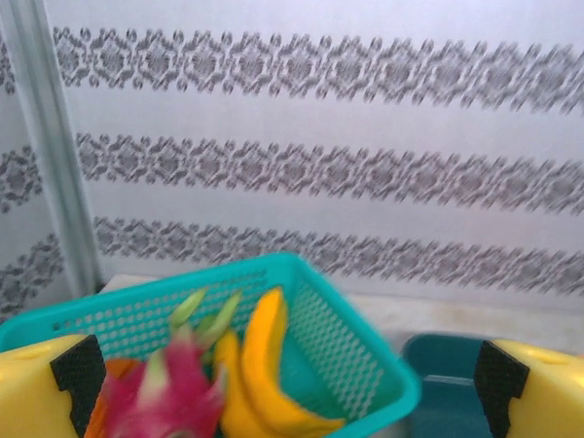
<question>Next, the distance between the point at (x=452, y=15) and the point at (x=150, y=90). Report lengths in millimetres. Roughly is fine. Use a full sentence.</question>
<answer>From the point at (x=452, y=15) to the point at (x=150, y=90) it is 379 mm.</answer>
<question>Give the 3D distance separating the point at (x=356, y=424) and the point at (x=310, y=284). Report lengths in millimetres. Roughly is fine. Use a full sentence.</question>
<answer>The distance of the point at (x=356, y=424) from the point at (x=310, y=284) is about 194 mm.</answer>
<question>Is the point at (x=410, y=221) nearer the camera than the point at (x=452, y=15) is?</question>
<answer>No</answer>
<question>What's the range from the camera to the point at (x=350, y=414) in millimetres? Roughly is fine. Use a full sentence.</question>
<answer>The point at (x=350, y=414) has a depth from the camera of 407 mm.</answer>
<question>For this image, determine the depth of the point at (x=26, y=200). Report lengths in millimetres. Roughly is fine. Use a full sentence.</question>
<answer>The distance between the camera and the point at (x=26, y=200) comes out to 496 mm.</answer>
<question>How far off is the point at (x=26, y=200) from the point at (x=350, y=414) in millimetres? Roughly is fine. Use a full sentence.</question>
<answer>The real-world distance between the point at (x=350, y=414) and the point at (x=26, y=200) is approximately 483 mm.</answer>
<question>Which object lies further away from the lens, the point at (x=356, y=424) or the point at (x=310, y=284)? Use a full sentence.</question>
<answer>Out of the point at (x=356, y=424) and the point at (x=310, y=284), the one further from the camera is the point at (x=310, y=284).</answer>
